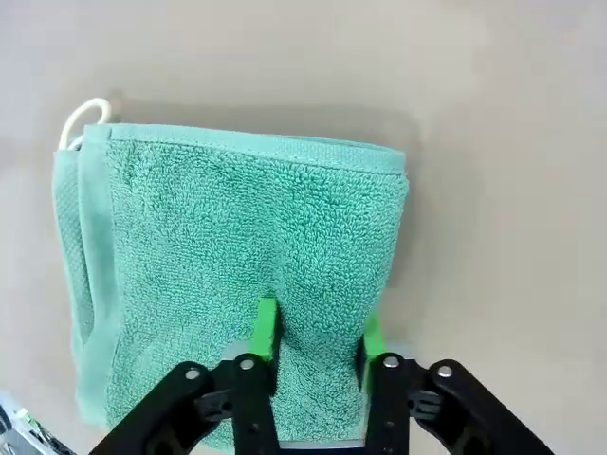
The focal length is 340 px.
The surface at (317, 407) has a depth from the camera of 5.8 inches.
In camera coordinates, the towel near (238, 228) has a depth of 5.2 inches.
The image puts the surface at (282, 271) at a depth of 5.1 inches.
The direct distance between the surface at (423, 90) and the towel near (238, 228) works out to 3.7 inches.
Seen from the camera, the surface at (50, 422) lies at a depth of 11.4 inches.
